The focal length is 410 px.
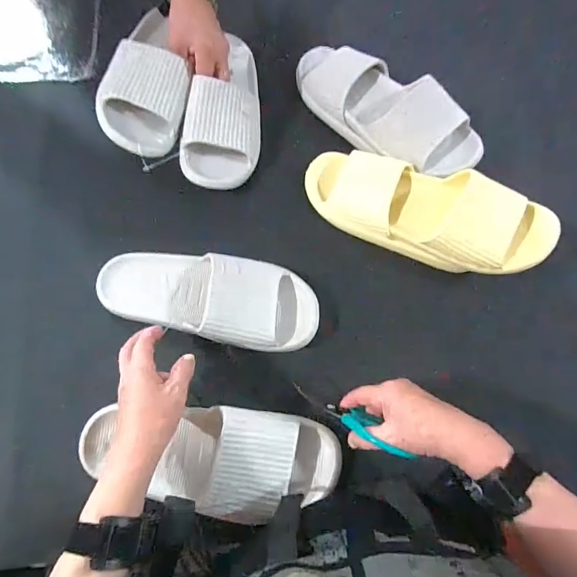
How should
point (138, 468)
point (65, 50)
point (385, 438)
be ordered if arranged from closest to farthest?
point (138, 468) → point (385, 438) → point (65, 50)

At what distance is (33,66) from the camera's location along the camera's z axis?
0.678 m

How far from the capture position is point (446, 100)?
55.4 centimetres

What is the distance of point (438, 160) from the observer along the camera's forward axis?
563 mm

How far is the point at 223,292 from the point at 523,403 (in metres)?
0.863

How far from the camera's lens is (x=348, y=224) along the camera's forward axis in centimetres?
56.8

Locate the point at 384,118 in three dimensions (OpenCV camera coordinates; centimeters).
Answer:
(13.9, -24.5, 58.1)

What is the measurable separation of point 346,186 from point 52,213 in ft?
1.590

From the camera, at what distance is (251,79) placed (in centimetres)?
64.4

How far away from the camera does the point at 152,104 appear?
551 mm

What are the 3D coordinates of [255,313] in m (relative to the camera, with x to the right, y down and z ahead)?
(-0.040, 0.031, 0.498)

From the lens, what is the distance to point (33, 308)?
0.627m

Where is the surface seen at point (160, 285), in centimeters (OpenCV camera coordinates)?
(-16.6, -0.4, 53.3)

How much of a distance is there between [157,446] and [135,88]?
0.454m

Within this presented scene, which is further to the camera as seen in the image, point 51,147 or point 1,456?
point 51,147

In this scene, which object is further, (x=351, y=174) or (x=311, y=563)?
(x=351, y=174)

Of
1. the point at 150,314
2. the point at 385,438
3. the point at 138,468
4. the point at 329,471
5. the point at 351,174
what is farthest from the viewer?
the point at 351,174

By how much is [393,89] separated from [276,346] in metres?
0.408

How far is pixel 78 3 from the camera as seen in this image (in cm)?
69.2

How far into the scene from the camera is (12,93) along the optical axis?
66.2 cm

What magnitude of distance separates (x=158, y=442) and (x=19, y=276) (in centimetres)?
40.8

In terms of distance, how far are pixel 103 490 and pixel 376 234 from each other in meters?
0.424

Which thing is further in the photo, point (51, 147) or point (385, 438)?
point (51, 147)
